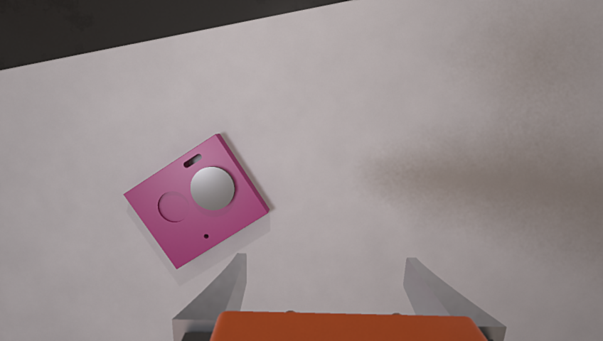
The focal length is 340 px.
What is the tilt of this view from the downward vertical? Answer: 8°
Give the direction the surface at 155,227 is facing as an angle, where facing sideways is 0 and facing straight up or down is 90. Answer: 90°
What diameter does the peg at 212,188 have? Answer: 2 inches
